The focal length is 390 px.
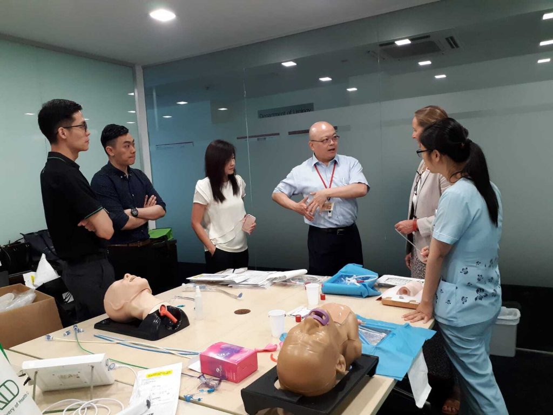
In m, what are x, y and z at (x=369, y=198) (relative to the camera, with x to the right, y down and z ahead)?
(0.92, -0.09, 3.87)

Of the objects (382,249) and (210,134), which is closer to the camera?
(382,249)

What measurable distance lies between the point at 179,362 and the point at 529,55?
3426 mm

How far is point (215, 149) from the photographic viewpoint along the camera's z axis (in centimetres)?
300

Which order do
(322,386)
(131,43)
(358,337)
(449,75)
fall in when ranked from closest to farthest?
(322,386)
(358,337)
(449,75)
(131,43)

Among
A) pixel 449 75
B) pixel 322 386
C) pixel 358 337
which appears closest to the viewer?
pixel 322 386

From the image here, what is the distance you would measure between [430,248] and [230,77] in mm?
3556

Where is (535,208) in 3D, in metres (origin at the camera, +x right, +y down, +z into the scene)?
(2.13, 0.01, 3.19)

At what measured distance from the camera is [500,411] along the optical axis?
5.35 feet

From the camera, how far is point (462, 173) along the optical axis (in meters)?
1.68

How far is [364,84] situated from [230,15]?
1418 mm

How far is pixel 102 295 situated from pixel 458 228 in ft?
6.27

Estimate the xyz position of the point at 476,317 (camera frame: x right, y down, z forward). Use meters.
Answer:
(0.85, 0.47, 1.65)

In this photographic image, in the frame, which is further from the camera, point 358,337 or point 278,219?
point 278,219

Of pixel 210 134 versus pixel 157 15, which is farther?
pixel 210 134

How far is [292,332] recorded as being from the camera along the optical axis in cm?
109

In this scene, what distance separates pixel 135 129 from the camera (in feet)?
16.6

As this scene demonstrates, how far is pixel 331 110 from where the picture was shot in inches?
157

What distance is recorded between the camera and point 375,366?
4.06 feet

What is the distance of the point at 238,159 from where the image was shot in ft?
15.0

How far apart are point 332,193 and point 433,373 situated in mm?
1358

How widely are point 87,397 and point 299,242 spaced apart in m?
3.23

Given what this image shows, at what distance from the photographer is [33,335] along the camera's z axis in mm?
2395
